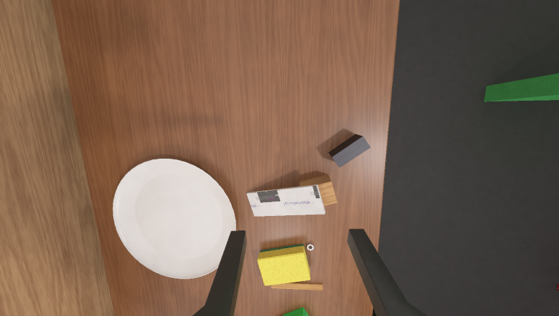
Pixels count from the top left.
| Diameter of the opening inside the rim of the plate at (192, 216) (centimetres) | 27.4 cm |
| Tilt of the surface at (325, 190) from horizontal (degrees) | 0° |
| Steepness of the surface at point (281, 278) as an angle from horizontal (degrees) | 0° |
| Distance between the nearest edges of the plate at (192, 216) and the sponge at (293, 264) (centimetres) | 5.7 cm |
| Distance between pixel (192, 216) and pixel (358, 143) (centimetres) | 37.1 cm |
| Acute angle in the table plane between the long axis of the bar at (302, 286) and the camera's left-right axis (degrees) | 3° |
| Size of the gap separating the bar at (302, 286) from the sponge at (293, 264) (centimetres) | 1.6 cm |
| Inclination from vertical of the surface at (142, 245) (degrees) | 69° |
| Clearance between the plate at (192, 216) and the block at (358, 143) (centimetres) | 21.6 cm |
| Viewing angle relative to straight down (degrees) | 13° |
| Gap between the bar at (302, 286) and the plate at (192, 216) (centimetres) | 11.7 cm |
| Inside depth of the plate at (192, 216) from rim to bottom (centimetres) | 1.8 cm |
